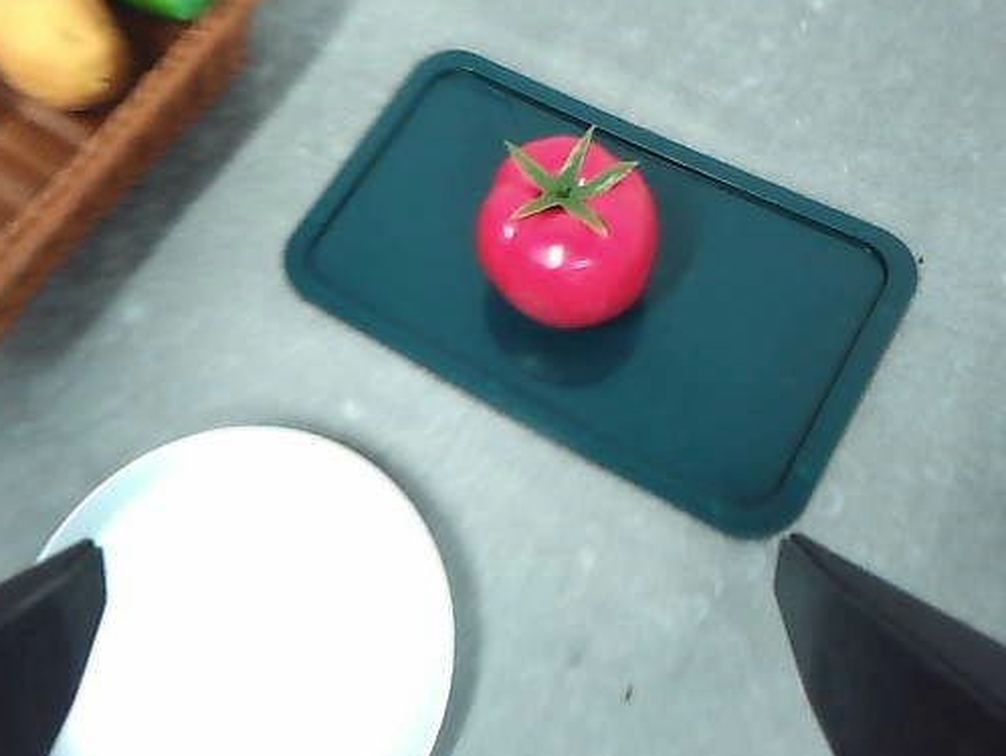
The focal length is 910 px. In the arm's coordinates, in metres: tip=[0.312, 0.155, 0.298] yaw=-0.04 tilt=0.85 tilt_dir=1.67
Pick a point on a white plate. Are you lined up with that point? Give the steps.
White plate: at (265, 641)
Spot straight below the gripper: (540, 725)
Gap right in the picture ≈ -0.112 m
Gap up in the picture ≈ 0.033 m
Picture right, in the arm's axes = (cos(yaw), sin(yaw)) = (cos(-0.04), sin(-0.04)) = (0.999, -0.040)
Picture up, in the arm's axes = (-sin(yaw), cos(yaw)) = (0.040, 0.999)
Move = gap right × picture right + gap up × picture up = -0.112 × (0.999, -0.040) + 0.033 × (0.040, 0.999) = (-0.111, 0.037) m
New position = tip + move = (0.312, 0.155) + (-0.111, 0.037) = (0.201, 0.192) m
Length of the move = √((-0.111)² + 0.037²) = 0.117 m
Lined up (within 0.02 m)? 0.117 ≥ 0.02, so no
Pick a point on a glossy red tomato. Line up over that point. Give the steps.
Glossy red tomato: at (566, 229)
Spot straight below the gripper: (540, 725)
Gap right in the picture ≈ 0.022 m
Gap up in the picture ≈ 0.179 m
Picture right, in the arm's axes = (cos(yaw), sin(yaw)) = (cos(-0.04), sin(-0.04)) = (0.999, -0.040)
Picture up, in the arm's axes = (-sin(yaw), cos(yaw)) = (0.040, 0.999)
Move = gap right × picture right + gap up × picture up = 0.022 × (0.999, -0.040) + 0.179 × (0.040, 0.999) = (0.029, 0.178) m
New position = tip + move = (0.312, 0.155) + (0.029, 0.178) = (0.341, 0.333) m
Length of the move = √(0.029² + 0.178²) = 0.180 m
Already lined up (within 0.02 m)? 0.180 ≥ 0.02, so no
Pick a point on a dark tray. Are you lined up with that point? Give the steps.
Dark tray: at (748, 372)
Spot straight below the gripper: (540, 725)
Gap right in the picture ≈ 0.099 m
Gap up in the picture ≈ 0.144 m
Picture right, in the arm's axes = (cos(yaw), sin(yaw)) = (cos(-0.04), sin(-0.04)) = (0.999, -0.040)
Picture up, in the arm's axes = (-sin(yaw), cos(yaw)) = (0.040, 0.999)
Move = gap right × picture right + gap up × picture up = 0.099 × (0.999, -0.040) + 0.144 × (0.040, 0.999) = (0.105, 0.140) m
New position = tip + move = (0.312, 0.155) + (0.105, 0.140) = (0.417, 0.295) m
Length of the move = √(0.105² + 0.140²) = 0.175 m
Lined up (within 0.02 m)? 0.175 ≥ 0.02, so no
